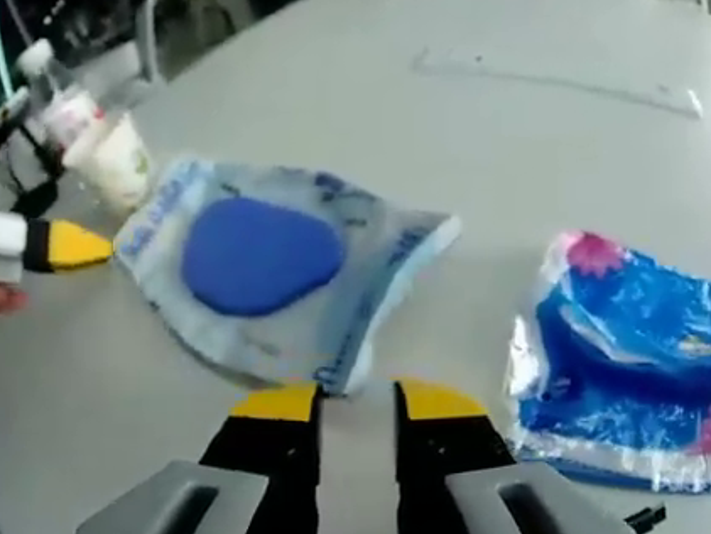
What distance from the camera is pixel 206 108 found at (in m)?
0.363

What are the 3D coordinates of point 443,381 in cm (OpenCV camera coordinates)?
(3.6, 4.7, 13.9)

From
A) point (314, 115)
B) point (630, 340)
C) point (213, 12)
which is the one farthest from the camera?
point (213, 12)

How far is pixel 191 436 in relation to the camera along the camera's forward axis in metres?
0.144

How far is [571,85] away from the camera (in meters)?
0.240

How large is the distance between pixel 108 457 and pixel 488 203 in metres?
0.254

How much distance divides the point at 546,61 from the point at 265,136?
0.916 ft

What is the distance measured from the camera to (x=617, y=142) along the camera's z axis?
0.624 ft

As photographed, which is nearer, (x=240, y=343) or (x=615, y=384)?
(x=615, y=384)

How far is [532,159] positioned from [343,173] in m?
0.124

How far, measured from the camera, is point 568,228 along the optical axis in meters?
0.164

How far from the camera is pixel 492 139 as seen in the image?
8.61 inches

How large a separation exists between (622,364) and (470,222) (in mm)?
109

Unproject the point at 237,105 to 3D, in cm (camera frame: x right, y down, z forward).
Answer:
(-12.9, -17.3, 34.5)

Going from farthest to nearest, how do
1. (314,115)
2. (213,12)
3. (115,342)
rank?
(213,12) → (314,115) → (115,342)

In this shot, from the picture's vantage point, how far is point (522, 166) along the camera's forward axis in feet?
0.647

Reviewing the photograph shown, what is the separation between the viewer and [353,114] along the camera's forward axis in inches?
10.78

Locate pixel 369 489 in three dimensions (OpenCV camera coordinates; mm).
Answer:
(6, 86, 119)

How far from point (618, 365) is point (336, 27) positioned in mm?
539

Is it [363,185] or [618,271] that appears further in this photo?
[363,185]

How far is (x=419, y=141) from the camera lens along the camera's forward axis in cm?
23.4

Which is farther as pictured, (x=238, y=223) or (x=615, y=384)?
(x=238, y=223)

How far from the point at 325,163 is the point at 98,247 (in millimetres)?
166
